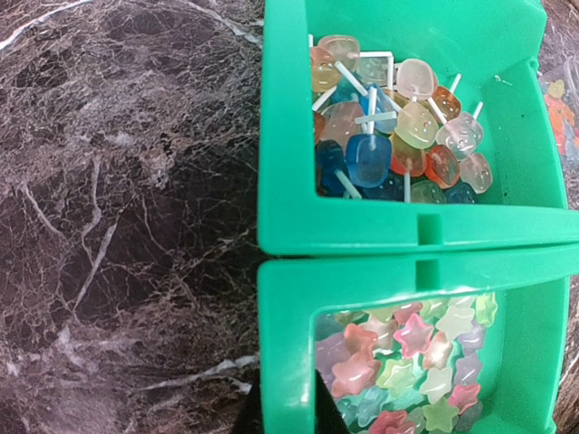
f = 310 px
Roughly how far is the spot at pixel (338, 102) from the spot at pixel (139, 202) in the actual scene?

4.0 inches

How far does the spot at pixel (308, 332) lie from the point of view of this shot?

2.4 inches

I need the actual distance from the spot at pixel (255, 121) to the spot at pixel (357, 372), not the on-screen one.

4.9 inches

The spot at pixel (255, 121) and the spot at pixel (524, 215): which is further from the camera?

the spot at pixel (255, 121)

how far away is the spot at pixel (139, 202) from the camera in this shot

5.1 inches

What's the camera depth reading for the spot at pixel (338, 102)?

5.4 inches

